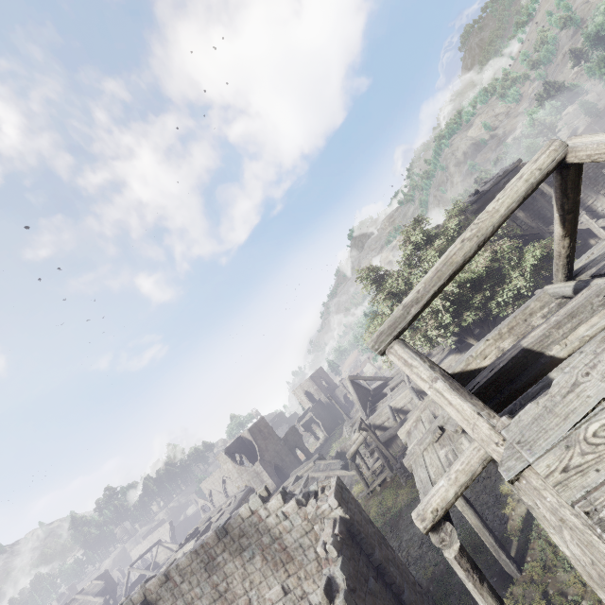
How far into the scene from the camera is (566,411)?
327 centimetres

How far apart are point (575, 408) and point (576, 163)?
4638 mm

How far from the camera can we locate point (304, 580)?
1109 centimetres

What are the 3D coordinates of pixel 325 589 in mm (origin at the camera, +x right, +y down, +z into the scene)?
(660, 8180, 8625)

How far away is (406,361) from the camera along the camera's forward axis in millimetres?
5656

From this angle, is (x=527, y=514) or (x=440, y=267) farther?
(x=527, y=514)

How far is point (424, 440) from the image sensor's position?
8.31 meters

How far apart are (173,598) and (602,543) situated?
1620 cm

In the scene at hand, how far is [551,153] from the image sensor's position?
17.7 ft

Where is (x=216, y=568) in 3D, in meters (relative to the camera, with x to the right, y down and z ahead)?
(-3.38, 10.53, 11.97)

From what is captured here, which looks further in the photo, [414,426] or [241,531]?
[241,531]

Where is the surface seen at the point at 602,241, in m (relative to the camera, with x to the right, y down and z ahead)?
(9.20, -1.87, 9.27)

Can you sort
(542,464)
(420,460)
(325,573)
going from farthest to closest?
1. (325,573)
2. (420,460)
3. (542,464)

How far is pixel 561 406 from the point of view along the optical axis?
3.32 meters

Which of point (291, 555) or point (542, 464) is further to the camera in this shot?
point (291, 555)

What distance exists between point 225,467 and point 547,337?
44.6 metres

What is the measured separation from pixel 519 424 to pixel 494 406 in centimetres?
474

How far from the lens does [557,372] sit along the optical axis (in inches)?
226

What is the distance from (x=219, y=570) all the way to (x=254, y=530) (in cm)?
235

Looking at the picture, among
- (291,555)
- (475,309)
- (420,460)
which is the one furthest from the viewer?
(475,309)

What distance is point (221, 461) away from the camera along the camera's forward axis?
4234 centimetres

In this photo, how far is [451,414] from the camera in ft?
14.7

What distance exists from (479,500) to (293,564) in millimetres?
8810
